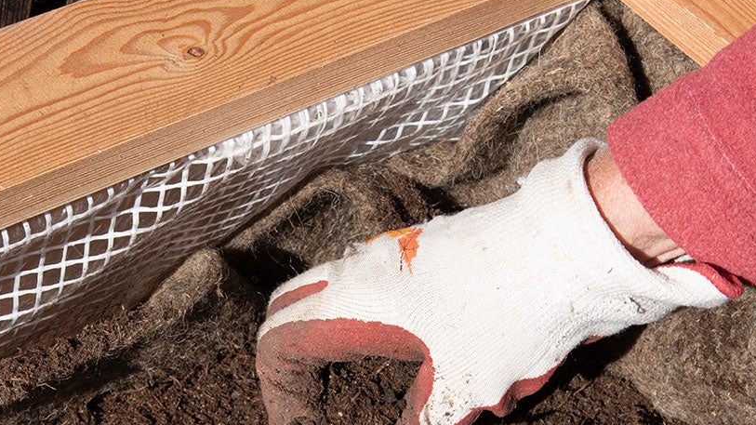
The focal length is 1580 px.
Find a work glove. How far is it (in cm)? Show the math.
Location: (470, 307)
Endpoints: (259, 378), (728, 277)
Size in pixels = √((728 − 259)² + (378 − 277)²) = 480 px
Physical size ≈ 19.0 cm
Depth = focal length × physical size ÷ size in pixels = 1580 × 19.0 ÷ 480 = 62.5 cm
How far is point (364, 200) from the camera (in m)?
0.678
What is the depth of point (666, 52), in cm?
68.4
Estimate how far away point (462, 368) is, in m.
0.621
